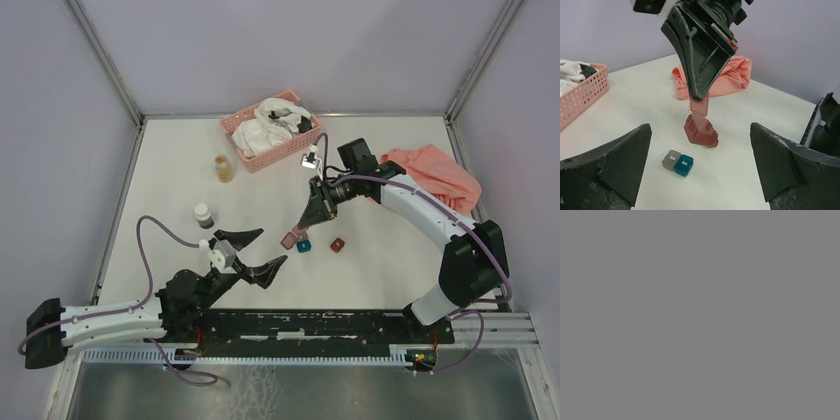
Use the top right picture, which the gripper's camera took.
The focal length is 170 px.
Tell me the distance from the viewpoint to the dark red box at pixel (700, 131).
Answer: ~17.8 centimetres
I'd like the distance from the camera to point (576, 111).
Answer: ~45.2 centimetres
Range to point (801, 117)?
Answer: ~55.3 centimetres
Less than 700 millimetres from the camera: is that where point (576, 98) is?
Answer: yes
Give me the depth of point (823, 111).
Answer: ~39.4 centimetres
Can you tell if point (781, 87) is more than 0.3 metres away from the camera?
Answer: yes
